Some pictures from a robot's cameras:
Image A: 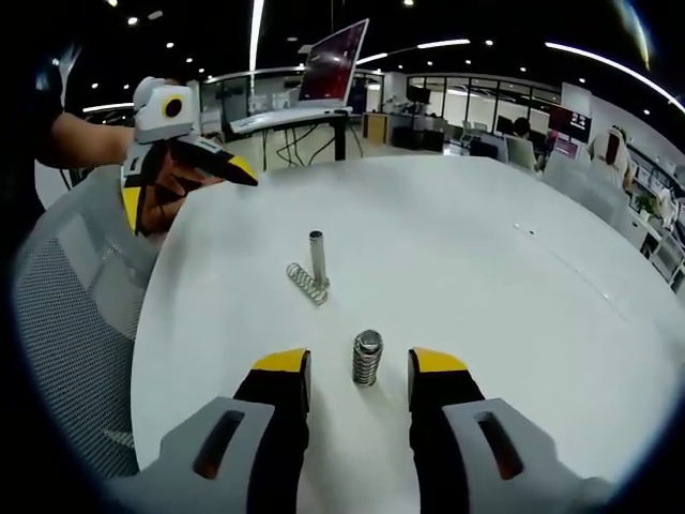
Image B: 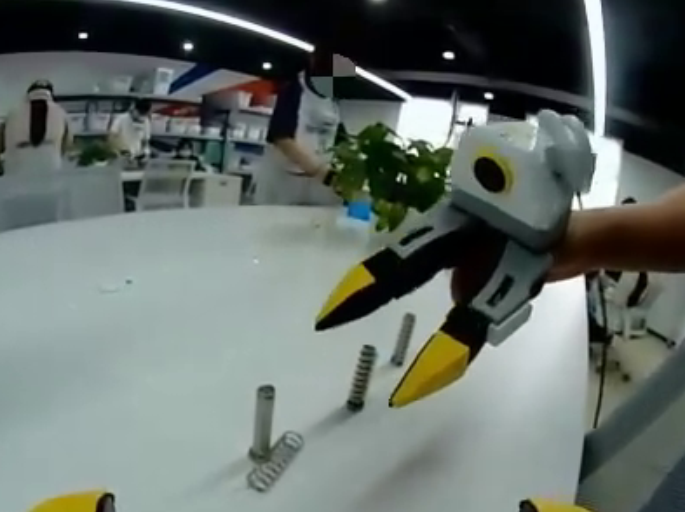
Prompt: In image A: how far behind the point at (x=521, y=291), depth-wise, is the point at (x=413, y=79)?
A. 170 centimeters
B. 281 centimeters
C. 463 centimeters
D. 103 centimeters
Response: C. 463 centimeters

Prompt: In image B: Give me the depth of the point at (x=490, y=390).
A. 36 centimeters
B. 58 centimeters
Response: A. 36 centimeters

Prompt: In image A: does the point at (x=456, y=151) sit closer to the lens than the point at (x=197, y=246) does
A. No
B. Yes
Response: A. No

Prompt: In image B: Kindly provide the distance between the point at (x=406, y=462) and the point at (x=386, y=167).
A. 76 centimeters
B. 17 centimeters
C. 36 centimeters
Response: A. 76 centimeters

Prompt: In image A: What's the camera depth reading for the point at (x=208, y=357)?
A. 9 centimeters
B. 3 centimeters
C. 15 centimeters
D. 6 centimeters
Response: C. 15 centimeters

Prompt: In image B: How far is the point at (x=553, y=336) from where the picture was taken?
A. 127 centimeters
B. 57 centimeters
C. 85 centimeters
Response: B. 57 centimeters

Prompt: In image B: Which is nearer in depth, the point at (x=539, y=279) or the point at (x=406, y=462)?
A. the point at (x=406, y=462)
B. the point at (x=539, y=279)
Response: B. the point at (x=539, y=279)

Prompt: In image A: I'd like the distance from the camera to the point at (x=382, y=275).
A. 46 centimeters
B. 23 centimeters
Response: B. 23 centimeters

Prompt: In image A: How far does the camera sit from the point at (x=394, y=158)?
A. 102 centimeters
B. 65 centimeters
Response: B. 65 centimeters

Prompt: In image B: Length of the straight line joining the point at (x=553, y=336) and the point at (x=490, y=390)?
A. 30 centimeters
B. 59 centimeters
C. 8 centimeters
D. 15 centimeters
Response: A. 30 centimeters

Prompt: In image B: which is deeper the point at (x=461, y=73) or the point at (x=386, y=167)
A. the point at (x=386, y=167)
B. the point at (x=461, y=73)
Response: B. the point at (x=461, y=73)

